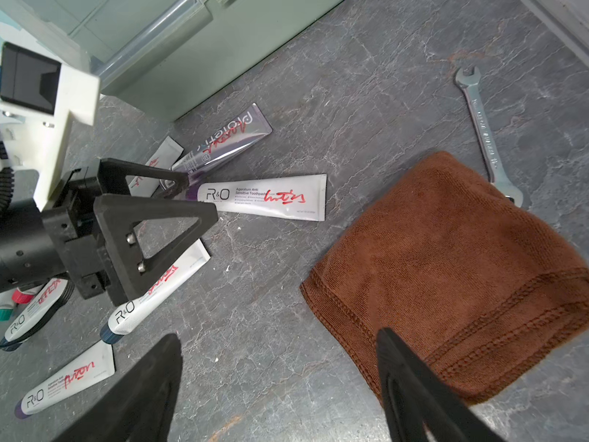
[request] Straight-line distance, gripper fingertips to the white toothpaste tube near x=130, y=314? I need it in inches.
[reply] 11.5
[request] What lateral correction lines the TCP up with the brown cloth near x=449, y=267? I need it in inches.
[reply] 5.6 to the right
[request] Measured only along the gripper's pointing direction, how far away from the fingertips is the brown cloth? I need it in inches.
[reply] 4.1
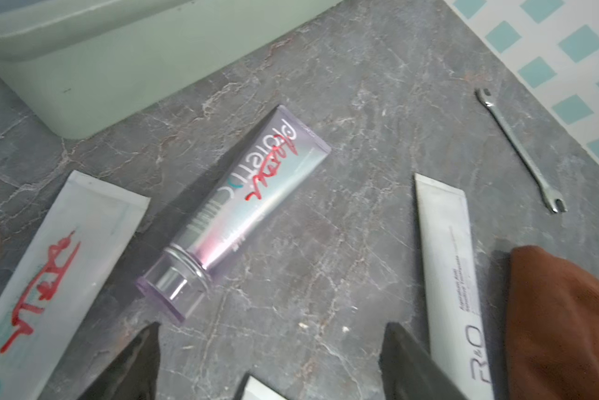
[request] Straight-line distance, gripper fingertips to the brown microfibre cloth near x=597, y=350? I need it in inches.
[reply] 11.4
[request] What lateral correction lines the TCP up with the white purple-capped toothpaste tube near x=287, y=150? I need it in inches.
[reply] 0.6 to the right
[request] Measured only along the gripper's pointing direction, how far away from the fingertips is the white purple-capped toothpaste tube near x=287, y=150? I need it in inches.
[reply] 5.7
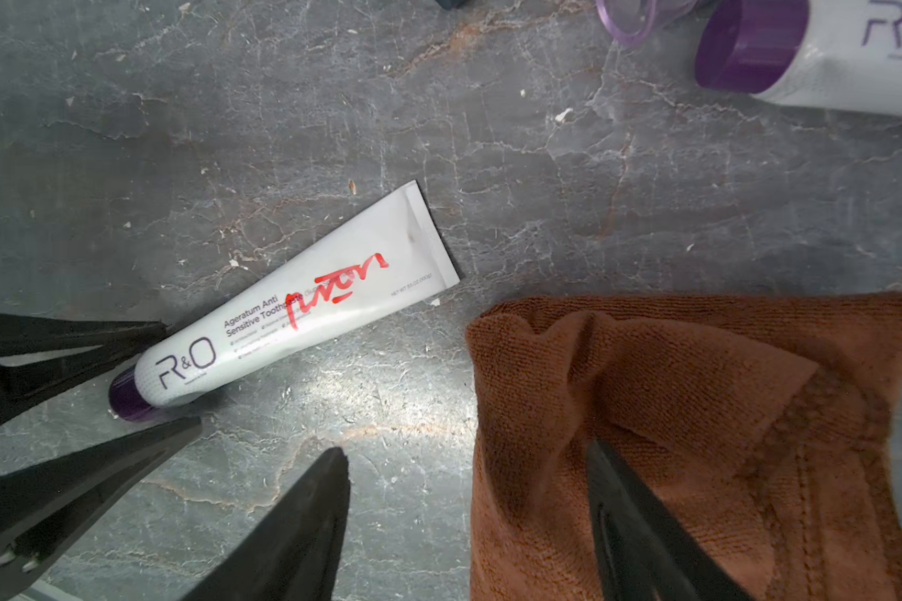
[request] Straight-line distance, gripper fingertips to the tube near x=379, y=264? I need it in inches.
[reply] 4.1
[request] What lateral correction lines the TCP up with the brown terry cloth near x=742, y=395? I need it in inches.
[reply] 3.1 to the right
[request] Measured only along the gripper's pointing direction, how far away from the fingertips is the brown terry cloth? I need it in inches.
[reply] 0.6
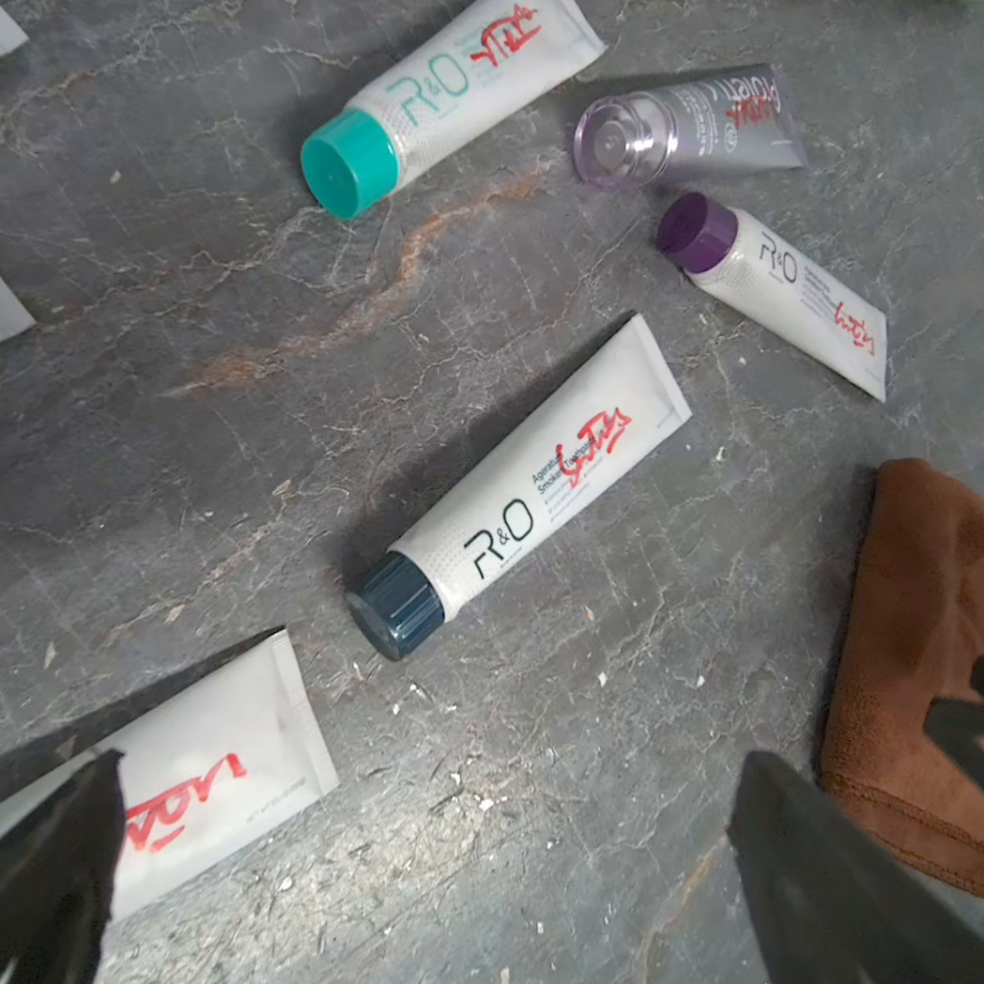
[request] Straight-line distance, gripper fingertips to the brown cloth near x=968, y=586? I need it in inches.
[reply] 14.5
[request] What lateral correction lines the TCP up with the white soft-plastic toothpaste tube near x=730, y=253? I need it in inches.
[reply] 5.2 to the right
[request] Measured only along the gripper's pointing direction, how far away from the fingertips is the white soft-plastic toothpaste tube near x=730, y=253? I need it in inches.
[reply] 8.3
